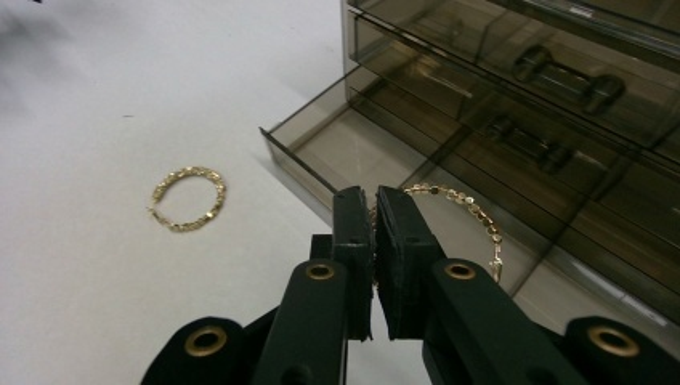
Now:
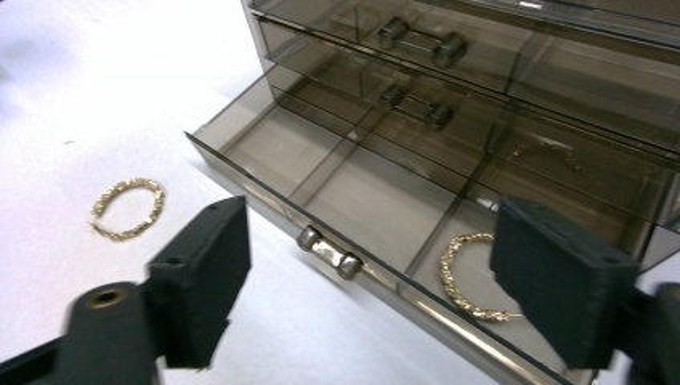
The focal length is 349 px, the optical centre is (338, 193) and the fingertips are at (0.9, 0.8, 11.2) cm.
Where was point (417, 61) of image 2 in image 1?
[552, 99]
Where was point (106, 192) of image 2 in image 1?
[167, 177]
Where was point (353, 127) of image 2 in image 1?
[439, 147]
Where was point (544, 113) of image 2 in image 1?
out of view
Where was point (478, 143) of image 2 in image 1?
[592, 192]
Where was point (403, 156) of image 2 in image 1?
[489, 186]
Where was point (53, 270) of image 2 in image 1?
[110, 253]
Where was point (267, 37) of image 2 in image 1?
[358, 37]
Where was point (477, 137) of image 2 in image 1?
[593, 185]
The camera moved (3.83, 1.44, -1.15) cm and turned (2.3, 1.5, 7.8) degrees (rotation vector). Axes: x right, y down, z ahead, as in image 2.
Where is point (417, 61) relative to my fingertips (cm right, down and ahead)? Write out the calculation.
Same point in image 1: (552, 99)
Lens distortion: small
Corrected for the turn = (552, 99) rotated by (-2.3, -1.5, -7.8) degrees = (524, 88)
Shift in x = 524 − 417 = 107 px
Pixels from centre = 524 − 338 = 186 px
Depth = (focal length × move right − pixels from centre × move ahead) ÷ shift = (349 × 3.83 − 186 × (-1.15)) ÷ 107 = (1336.67 − (-213.9)) ÷ 107 = 1550.57 ÷ 107 = 14.5 cm
Right of the camera = (x − centre x) × depth ÷ focal length = (417 − 338) × 14.5 ÷ 349 = 3.3 cm
Down from the camera = (y − centre y) × depth ÷ focal length = (61 − 193) × 14.5 ÷ 349 = -5.5 cm
Offset = (right, down, depth) − fingertips = (3.3, -5.5, 14.5) − (0.9, 0.8, 11.2) = (2.4, -6.3, 3.3) cm
If I closed now, would that point be between the fingertips? no
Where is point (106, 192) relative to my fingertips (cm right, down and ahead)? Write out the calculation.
Same point in image 1: (167, 177)
Lens distortion: small
Corrected for the turn = (167, 177) rotated by (-2.3, -1.5, -7.8) degrees = (156, 215)
Shift in x = 156 − 106 = 50 px
Pixels from centre = 156 − 338 = -182 px
Depth = (focal length × move right − pixels from centre × move ahead) ÷ shift = (349 × 3.83 − (-182) × (-1.15)) ÷ 50 = (1336.67 − 209.3) ÷ 50 = 1127.37 ÷ 50 = 22.5 cm
Right of the camera ≈ -15.1 cm
Down from the camera ≈ -0.1 cm
Offset = (right, down, depth) − fingertips = (-15.1, -0.1, 22.5) − (0.9, 0.8, 11.2) = (-16.0, -0.9, 11.3) cm
If I closed now, would that point be between the fingertips? no
